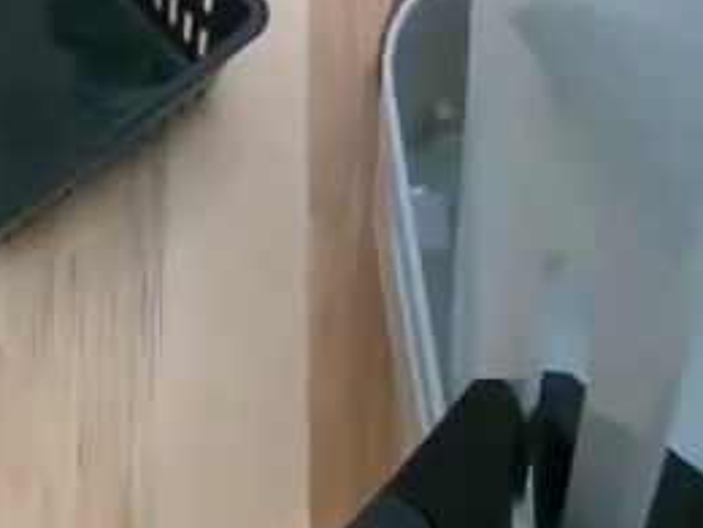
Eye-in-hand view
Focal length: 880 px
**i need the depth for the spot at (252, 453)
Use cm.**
The distance between the lens and the spot at (252, 453) is 26.8 cm.

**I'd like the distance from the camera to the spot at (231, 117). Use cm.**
From the lens, the spot at (231, 117) is about 29.0 cm away.

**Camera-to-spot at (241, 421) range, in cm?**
The spot at (241, 421) has a depth from the camera of 27.0 cm.

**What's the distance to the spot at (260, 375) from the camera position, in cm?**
From the viewpoint of this photo, the spot at (260, 375) is 27.3 cm away.

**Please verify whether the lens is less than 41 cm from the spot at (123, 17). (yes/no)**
yes

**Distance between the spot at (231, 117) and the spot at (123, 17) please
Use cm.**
A straight line from the spot at (231, 117) to the spot at (123, 17) would be 4.9 cm long.

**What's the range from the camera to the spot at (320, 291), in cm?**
The spot at (320, 291) lies at roughly 28.1 cm from the camera.

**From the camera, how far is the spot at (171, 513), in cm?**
From where the picture was taken, the spot at (171, 513) is about 26.2 cm away.

